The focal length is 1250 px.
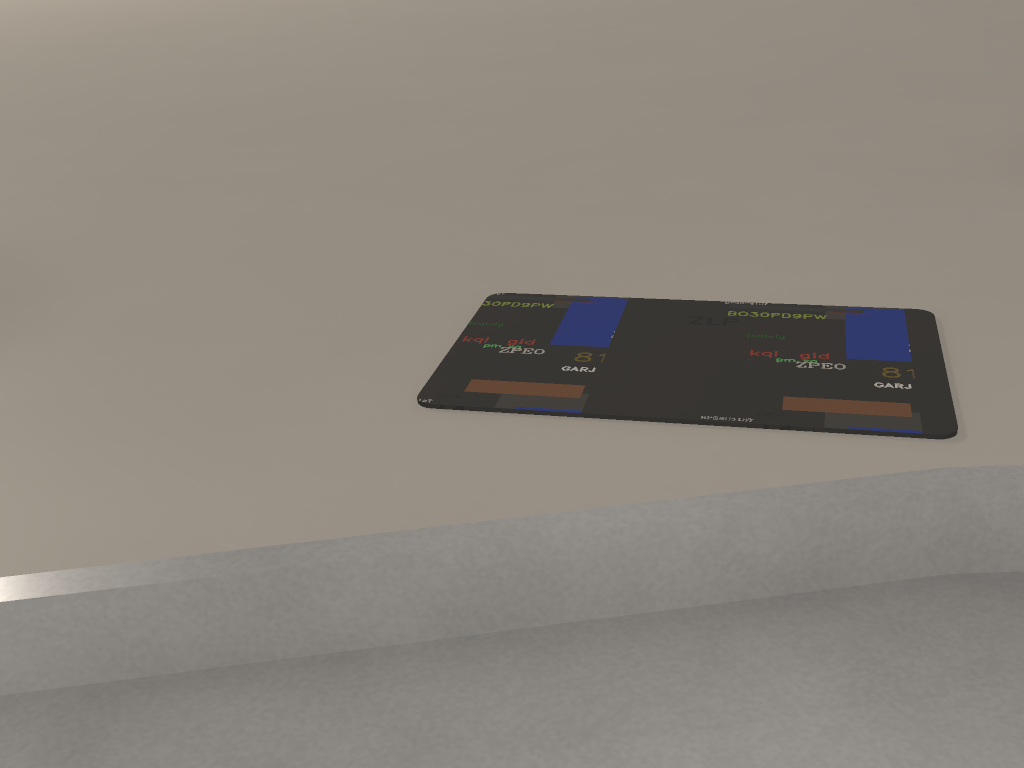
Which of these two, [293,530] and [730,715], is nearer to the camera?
[730,715]

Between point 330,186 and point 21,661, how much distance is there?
0.728 ft

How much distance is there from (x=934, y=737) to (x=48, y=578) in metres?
0.094

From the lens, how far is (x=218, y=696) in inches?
5.28

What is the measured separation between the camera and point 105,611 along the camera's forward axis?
5.27 inches

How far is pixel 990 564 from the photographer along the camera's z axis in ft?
0.490

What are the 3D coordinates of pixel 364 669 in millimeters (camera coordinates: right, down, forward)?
(-16, 31, 137)

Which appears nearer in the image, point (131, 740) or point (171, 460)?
point (131, 740)

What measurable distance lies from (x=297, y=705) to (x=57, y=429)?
93 mm

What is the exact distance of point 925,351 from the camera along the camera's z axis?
21.7 centimetres

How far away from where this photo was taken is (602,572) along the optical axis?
14.2 cm

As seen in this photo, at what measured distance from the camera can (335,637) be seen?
14.0cm

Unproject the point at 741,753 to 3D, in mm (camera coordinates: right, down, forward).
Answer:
(23, 36, 123)

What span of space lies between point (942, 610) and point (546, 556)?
46 mm

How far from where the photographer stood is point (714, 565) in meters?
0.144

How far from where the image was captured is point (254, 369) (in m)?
0.225

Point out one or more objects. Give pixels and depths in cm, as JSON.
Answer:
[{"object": "card", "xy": [701, 364], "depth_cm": 21.6}]

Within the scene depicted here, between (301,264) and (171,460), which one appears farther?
(301,264)
